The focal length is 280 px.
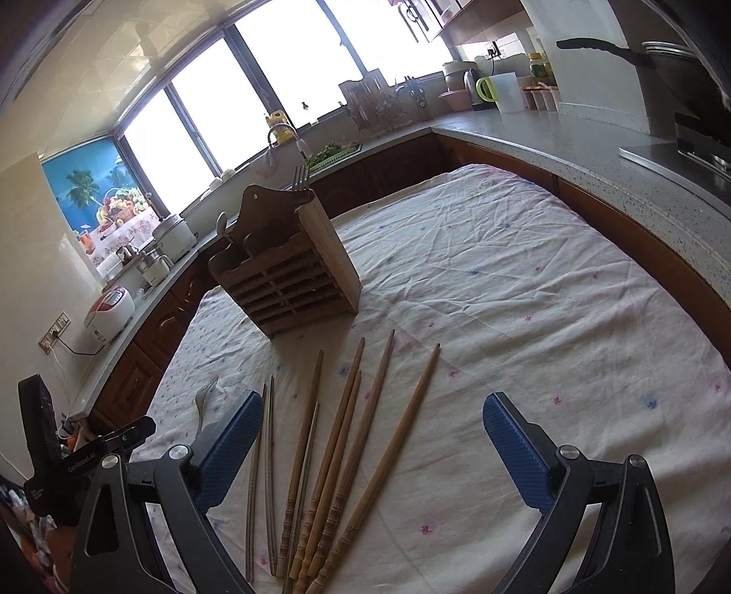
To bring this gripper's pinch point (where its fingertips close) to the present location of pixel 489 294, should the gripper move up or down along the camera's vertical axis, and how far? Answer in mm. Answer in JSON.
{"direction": "up", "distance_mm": 55}

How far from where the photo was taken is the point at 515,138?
44.7 centimetres

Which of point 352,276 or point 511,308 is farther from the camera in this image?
point 352,276

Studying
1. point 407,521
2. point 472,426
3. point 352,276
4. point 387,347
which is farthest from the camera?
point 352,276

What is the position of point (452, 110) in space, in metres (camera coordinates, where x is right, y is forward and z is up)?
(0.473, 1.277, 1.185)

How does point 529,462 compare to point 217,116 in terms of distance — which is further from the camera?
point 217,116

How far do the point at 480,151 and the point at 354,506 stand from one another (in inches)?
31.05

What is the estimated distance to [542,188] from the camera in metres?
0.363

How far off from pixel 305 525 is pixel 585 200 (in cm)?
47.9

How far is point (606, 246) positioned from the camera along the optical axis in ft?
0.708

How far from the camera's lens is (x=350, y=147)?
134.5 centimetres

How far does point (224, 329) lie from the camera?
1.546 ft

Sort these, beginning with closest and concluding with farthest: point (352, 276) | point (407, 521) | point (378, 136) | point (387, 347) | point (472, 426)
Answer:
point (407, 521)
point (472, 426)
point (387, 347)
point (352, 276)
point (378, 136)

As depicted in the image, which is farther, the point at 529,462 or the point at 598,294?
the point at 598,294

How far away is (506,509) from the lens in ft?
0.399

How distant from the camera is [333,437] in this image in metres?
0.212

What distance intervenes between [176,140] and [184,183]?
0.397 meters

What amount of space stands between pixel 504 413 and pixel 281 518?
19.5cm

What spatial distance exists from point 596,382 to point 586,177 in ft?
0.890

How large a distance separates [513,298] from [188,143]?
244.8cm

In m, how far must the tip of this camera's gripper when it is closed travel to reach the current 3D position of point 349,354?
0.154

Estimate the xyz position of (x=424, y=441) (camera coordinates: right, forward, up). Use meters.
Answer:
(0.038, 0.183, -0.090)

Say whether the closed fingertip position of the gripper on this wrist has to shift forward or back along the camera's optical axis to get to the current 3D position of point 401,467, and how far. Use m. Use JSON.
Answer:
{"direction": "forward", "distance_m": 0.045}

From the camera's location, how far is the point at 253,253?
0.937 ft

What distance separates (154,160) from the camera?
1583 mm

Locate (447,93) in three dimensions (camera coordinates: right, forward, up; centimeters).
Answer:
(41.8, 114.7, 120.2)

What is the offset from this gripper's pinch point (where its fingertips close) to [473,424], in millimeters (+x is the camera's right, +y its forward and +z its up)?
(69, 46, -40)
